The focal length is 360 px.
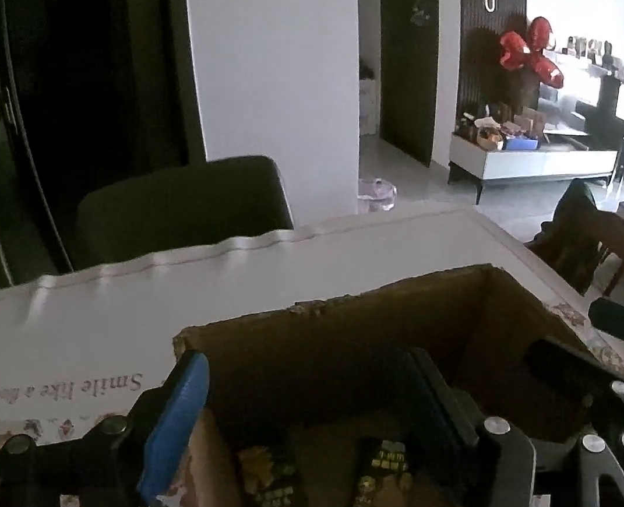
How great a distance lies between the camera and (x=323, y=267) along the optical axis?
508 mm

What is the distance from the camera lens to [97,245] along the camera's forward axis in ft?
1.727

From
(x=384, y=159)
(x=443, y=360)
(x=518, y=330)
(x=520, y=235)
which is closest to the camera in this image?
(x=518, y=330)

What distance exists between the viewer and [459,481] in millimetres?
62

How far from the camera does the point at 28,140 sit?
1.055m

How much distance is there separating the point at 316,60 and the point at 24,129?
3.862ft

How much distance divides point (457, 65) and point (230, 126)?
1.797m

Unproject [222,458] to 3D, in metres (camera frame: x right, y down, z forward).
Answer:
(-0.062, 0.143, 0.214)

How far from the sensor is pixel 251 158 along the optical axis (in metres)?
0.597

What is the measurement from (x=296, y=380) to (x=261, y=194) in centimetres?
41.0

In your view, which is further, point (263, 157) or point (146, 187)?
point (263, 157)

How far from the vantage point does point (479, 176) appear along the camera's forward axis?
2145mm

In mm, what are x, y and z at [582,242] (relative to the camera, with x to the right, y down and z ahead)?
(537, -25, 562)

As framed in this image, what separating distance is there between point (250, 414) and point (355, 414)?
9.8 cm

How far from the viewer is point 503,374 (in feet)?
0.815

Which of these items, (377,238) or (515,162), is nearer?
(377,238)

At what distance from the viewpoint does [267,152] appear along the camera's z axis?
1.294 metres

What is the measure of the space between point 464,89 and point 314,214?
161.0 centimetres

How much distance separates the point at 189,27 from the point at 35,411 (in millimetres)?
1141

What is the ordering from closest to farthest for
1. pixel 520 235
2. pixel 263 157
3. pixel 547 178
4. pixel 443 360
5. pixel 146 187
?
pixel 443 360
pixel 146 187
pixel 263 157
pixel 520 235
pixel 547 178

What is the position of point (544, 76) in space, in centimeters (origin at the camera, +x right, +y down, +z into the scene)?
(162.5, -124.8, 188.9)

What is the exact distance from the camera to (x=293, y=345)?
0.740 ft

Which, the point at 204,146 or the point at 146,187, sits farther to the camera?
the point at 204,146
